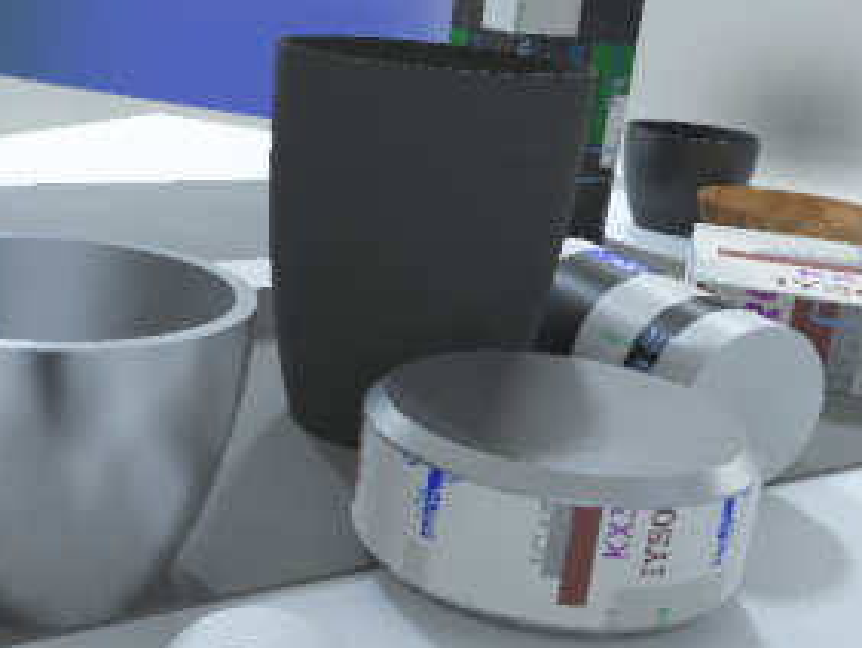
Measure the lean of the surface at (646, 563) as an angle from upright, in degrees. 0
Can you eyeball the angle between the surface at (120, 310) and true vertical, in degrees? 6
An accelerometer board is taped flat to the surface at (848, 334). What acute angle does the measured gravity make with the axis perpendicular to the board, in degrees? 90
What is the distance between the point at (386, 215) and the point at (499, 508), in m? 0.091
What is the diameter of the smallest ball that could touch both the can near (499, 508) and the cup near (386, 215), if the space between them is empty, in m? 0.006
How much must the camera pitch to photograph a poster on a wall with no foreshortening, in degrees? 16
